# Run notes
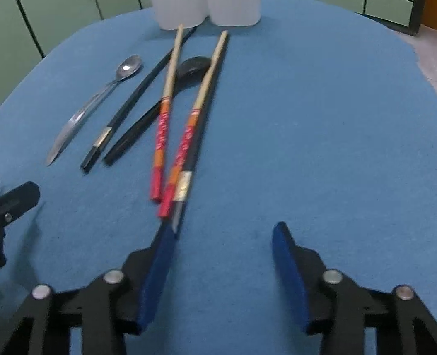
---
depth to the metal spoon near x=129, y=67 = 247 mm
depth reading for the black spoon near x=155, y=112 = 199 mm
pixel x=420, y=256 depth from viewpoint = 107 mm
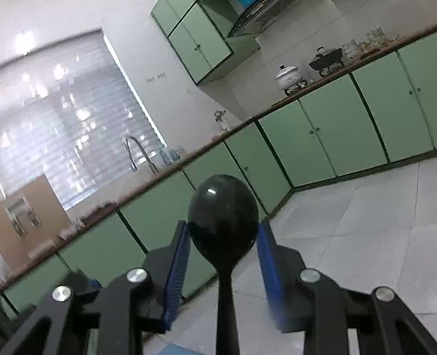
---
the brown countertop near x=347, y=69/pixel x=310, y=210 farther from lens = pixel x=310, y=210
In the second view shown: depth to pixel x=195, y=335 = 1184 mm
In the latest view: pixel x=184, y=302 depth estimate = 1480 mm
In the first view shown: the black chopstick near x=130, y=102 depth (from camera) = 211 mm
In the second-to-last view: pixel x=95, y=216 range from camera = 152 mm
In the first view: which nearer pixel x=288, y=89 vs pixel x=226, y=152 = pixel x=226, y=152
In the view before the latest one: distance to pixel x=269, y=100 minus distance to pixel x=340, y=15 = -106 mm
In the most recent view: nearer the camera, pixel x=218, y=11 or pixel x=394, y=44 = pixel x=394, y=44
